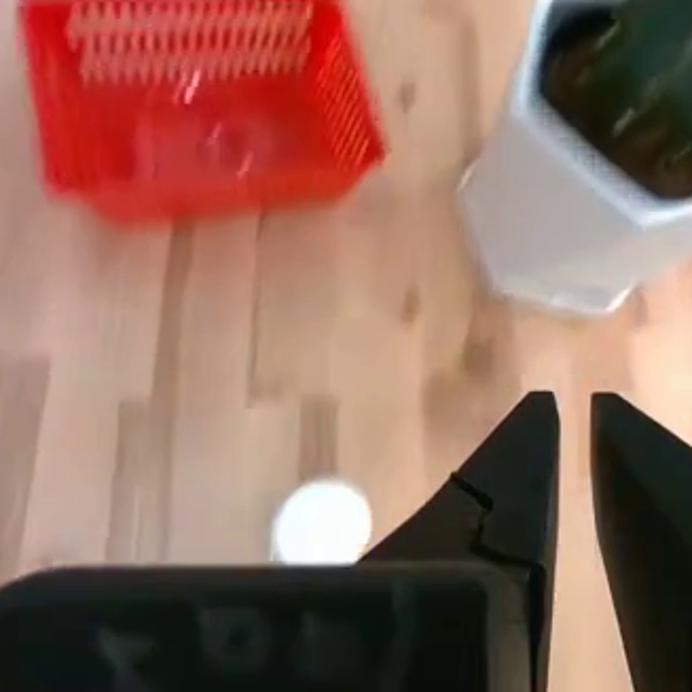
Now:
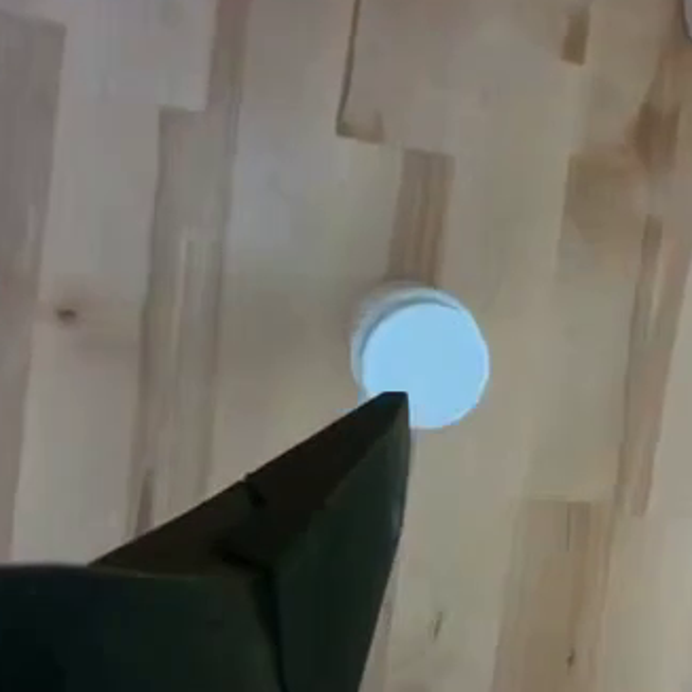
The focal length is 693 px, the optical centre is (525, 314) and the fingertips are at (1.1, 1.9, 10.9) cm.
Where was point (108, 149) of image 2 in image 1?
[80, 436]
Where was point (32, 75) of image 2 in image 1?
[25, 397]
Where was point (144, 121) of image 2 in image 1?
[108, 413]
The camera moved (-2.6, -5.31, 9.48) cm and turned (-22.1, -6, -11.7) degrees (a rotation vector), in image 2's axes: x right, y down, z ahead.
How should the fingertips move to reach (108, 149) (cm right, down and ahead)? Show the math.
Same point in image 1: (80, 436)
Lens distortion: small
Without the rotation = (80, 436) rotated by (22.1, 6, 11.7) degrees = (177, 83)
Disparity in x = 177 - 108 = 69 px
Pixels from centre = 177 - 525 = -348 px
Depth = (focal length * move right - pixels from centre * move ahead) / disparity = (693 * (-2.6) - (-348) * 9.48) / 69 = (-1801.8 - (-3299.04)) / 69 = 1497.24 / 69 = 21.7 cm
Right of the camera = (x - centre x) * depth / focal length = (108 - 525) * 21.7 / 693 = -13.1 cm
Down from the camera = (y - centre y) * depth / focal length = (149 - 314) * 21.7 / 693 = -5.2 cm
From the fingertips = (right, down, depth) - fingertips = (-13.1, -5.2, 21.7) - (1.1, 1.9, 10.9) = (-14.2, -7.1, 10.8) cm
Between the fingers? no
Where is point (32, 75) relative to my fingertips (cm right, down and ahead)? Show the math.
Same point in image 1: (25, 397)
Lens distortion: small
Without the rotation = (25, 397) rotated by (22.1, 6, 11.7) degrees = (125, 33)
Disparity in x = 125 - 32 = 93 px
Pixels from centre = 125 - 525 = -400 px
Depth = (focal length * move right - pixels from centre * move ahead) / disparity = (693 * (-2.6) - (-400) * 9.48) / 93 = (-1801.8 - (-3792)) / 93 = 1990.2 / 93 = 21.4 cm
Right of the camera ~ -15.4 cm
Down from the camera ~ -7.5 cm
From the fingertips = (right, down, depth) - fingertips = (-15.4, -7.5, 21.4) - (1.1, 1.9, 10.9) = (-16.5, -9.4, 10.5) cm
Between the fingers? no
